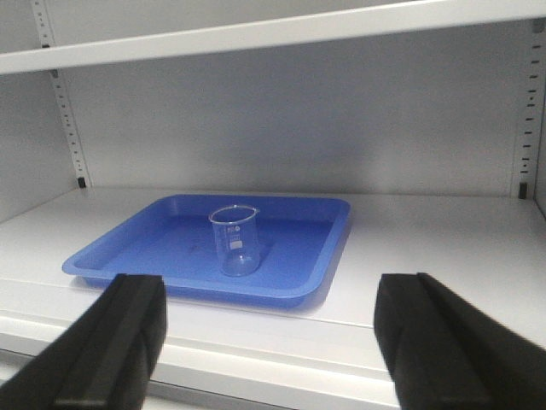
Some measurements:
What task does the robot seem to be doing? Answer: Possibly reaching toward items on a shelf
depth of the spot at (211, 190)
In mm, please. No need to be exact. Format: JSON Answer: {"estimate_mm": 845}
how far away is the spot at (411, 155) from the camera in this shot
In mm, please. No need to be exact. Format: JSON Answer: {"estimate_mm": 706}
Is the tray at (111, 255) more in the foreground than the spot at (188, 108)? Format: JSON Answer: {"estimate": true}
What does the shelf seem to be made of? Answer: White painted metal
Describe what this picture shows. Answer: A clear glass-like beaker stands in a shallow blue tray on a white shelf, with two dark gripper fingers in the foreground.
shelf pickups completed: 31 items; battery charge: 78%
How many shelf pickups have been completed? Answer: 31 items have been picked up from the shelf so far.
